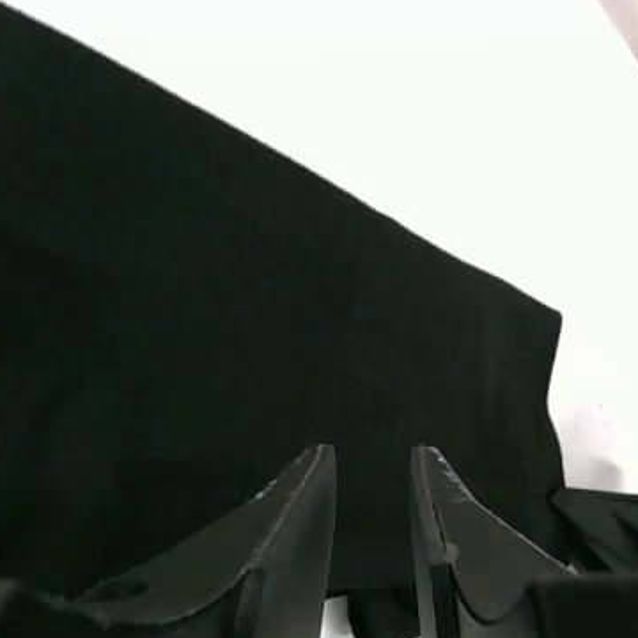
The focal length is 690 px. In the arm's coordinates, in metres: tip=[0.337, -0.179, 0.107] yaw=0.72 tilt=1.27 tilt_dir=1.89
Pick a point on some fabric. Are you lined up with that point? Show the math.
Fabric: pixel (110, 309)
Where the gripper would land if it went straight down: (151, 478)
Error right in the picture ≈ -0.017 m
Error up in the picture ≈ 0.047 m
Picture right, in the arm's axes = (cos(yaw), sin(yaw)) = (cos(0.72), sin(0.72)) = (0.752, 0.659)
Picture up, in the arm's axes = (-sin(yaw), cos(yaw)) = (-0.659, 0.752)
Move = error right * picture right + error up * picture up = -0.017 * (0.752, 0.659) + 0.047 * (-0.659, 0.752) = (-0.044, 0.024) m
Goal = tip + move = (0.337, -0.179) + (-0.044, 0.024) = (0.293, -0.155) m
Distance to move = sqrt((-0.044)^2 + 0.024^2) = 0.050 m
Lined up (within 0.02 m)? 0.050 >= 0.02, so no
